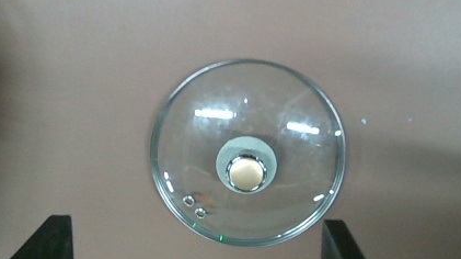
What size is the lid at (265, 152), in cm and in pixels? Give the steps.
Real span ~ 24.1 cm
Edges: (151, 152), (344, 152)
Apparent span = 344 - 151 = 193 px
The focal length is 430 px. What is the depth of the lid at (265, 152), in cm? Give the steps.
Depth = focal length * real span / apparent span = 430 * 24.1 / 193 = 53.7 cm
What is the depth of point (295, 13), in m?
0.504
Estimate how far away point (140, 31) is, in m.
0.516
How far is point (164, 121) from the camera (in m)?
0.531
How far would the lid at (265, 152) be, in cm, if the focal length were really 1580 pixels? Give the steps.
Depth = focal length * real span / apparent span = 1580 * 24.1 / 193 = 197.3 cm
